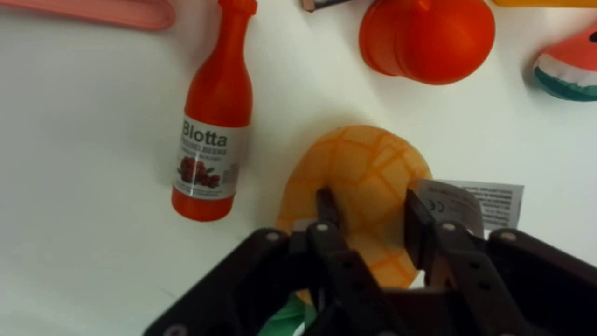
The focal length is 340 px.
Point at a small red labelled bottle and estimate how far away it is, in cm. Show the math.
Position in the image: (216, 126)
Opposite edges: (185, 104), (251, 114)
Size in pixels = sqrt((251 - 185)**2 + (114 - 104)**2) = 67 px
Real size ~ 3.1 cm
Distance = focal length * real size / size in pixels = 340 * 3.1 / 67 = 15.7 cm
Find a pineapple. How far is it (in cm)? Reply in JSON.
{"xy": [364, 172], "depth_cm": 15.5}
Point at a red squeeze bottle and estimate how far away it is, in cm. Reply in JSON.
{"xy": [439, 42], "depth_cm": 14.0}
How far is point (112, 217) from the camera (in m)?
0.195
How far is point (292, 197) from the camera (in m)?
0.170
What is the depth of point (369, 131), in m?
0.176
